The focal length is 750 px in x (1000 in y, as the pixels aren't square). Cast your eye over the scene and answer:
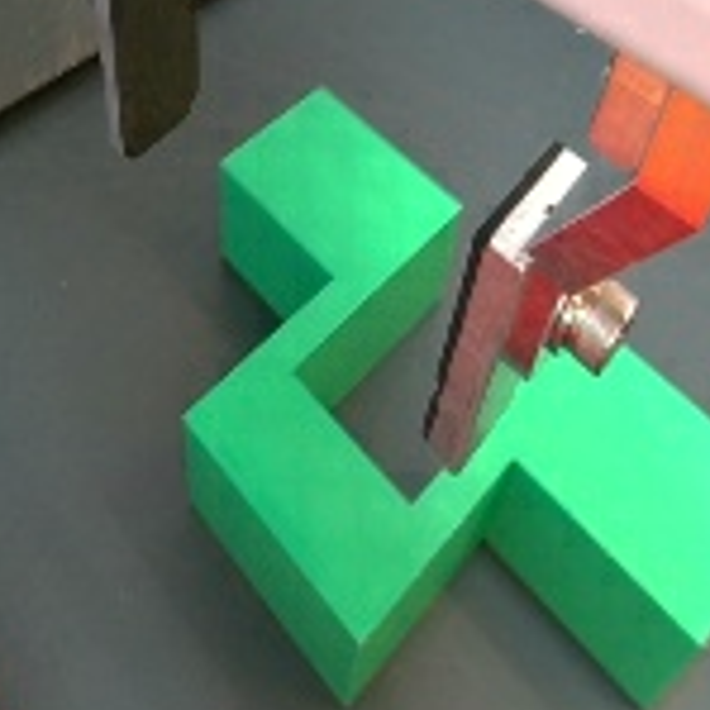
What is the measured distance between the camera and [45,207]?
0.25 m

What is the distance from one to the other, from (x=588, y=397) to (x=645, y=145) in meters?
0.11

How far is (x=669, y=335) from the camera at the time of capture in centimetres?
25.8

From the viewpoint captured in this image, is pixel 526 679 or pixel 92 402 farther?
pixel 92 402

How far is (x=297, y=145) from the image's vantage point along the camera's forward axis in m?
0.24

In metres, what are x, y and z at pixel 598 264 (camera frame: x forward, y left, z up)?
(0.099, -0.030, 0.008)

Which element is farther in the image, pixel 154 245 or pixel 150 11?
pixel 154 245

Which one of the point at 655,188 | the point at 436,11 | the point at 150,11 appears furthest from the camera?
the point at 436,11

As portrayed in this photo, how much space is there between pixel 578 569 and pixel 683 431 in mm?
39

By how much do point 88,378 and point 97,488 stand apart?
0.100 ft

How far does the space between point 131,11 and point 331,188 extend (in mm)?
98

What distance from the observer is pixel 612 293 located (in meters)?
0.11

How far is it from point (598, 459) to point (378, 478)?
55 mm

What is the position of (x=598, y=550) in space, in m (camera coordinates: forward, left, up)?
(0.181, -0.056, -0.034)

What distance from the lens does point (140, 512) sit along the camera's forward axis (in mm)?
200

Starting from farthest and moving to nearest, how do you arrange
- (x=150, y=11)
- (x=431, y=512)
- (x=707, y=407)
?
(x=707, y=407) → (x=431, y=512) → (x=150, y=11)

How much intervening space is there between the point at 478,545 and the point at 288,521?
0.207 feet

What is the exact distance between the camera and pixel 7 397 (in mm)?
212

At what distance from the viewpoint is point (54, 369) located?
220 millimetres

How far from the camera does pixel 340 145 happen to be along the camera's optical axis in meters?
0.24

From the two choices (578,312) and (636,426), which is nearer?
(578,312)

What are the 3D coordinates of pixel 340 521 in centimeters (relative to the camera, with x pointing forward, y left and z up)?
(17.4, 0.4, -2.9)

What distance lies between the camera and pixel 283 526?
0.17 meters
